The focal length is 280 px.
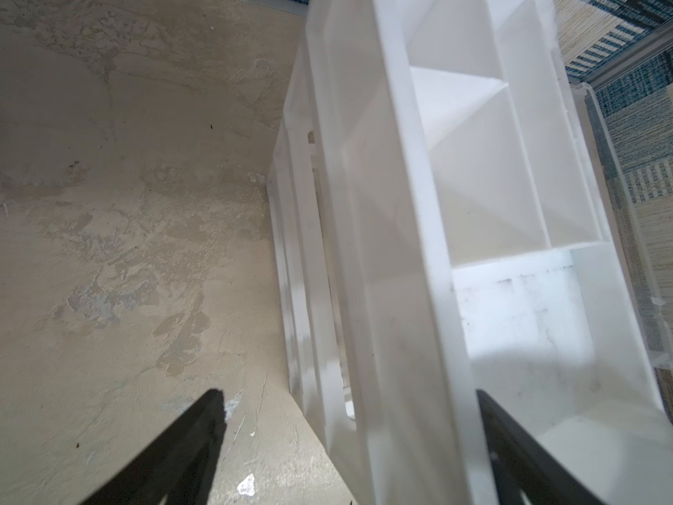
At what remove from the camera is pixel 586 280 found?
0.172 m

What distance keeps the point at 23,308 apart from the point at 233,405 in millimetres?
194

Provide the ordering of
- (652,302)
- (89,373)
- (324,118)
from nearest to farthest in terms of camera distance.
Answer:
(324,118) → (89,373) → (652,302)

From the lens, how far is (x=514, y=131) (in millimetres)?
144

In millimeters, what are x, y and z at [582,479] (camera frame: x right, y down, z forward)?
(129, 111, 144)

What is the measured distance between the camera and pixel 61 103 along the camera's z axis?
28.8 cm

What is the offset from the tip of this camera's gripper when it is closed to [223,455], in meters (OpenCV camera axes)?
(-0.112, 0.133, 0.182)

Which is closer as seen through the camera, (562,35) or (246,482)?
(246,482)

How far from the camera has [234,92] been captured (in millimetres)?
344

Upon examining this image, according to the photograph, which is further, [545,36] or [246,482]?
[246,482]

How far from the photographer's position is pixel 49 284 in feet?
0.859

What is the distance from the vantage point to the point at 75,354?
0.851 feet

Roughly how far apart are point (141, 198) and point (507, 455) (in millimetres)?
344

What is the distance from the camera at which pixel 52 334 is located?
0.257m

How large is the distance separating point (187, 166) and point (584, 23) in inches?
28.33

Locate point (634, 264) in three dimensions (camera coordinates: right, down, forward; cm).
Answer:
(64.4, 2.4, 58.0)

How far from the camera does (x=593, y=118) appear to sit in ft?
2.064

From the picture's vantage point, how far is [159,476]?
66mm

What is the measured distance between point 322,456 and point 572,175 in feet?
1.058

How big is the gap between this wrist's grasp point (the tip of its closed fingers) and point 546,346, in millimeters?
142

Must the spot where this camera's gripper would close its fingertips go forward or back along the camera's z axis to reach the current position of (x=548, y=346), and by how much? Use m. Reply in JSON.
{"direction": "forward", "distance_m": 0.071}

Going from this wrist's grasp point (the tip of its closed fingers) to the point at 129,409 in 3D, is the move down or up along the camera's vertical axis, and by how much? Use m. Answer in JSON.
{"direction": "down", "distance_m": 0.083}

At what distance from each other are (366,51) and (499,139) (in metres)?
0.099

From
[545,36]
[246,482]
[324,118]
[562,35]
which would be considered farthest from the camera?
[562,35]

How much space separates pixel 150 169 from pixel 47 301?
142 millimetres

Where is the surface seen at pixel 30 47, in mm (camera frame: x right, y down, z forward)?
(-302, -191, 288)

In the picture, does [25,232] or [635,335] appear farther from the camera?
[25,232]
